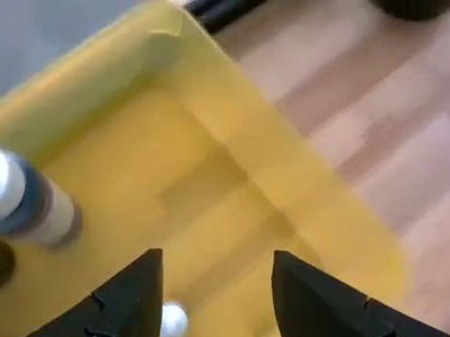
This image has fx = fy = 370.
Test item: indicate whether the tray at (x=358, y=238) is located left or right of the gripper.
right
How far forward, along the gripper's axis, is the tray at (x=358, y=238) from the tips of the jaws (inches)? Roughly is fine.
5
